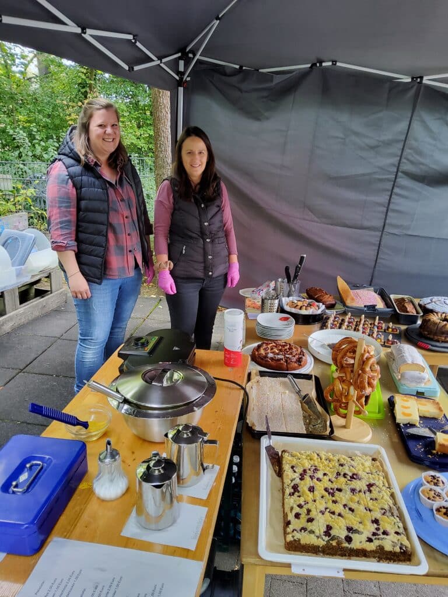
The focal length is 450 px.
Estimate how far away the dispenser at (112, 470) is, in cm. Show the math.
Edges: (110, 440), (98, 498)
True span across the line of sight: about 13.0 cm
Span in pixels = sqrt((110 - 98)^2 + (498 - 440)^2) = 59 px
Distance = focal length * true span / span in pixels = 450 * 13.0 / 59 = 99.2 cm
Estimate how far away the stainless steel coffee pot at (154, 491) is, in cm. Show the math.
Edges: (157, 451), (156, 530)
True span across the line of sight: about 16.6 cm
Span in pixels = sqrt((157 - 156)^2 + (530 - 451)^2) = 79 px
Distance = focal length * true span / span in pixels = 450 * 16.6 / 79 = 94.6 cm
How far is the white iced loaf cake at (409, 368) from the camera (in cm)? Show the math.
Edges: (409, 345), (409, 387)
True span across the line of sight: about 18.1 cm
Span in pixels = 387 - 345 = 42 px
Distance = focal length * true span / span in pixels = 450 * 18.1 / 42 = 193.9 cm
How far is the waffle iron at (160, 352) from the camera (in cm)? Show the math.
Edges: (117, 353), (194, 344)
True span across the line of sight: about 25.6 cm
Span in pixels = sqrt((194 - 117)^2 + (353 - 344)^2) = 78 px
Distance = focal length * true span / span in pixels = 450 * 25.6 / 78 = 147.7 cm
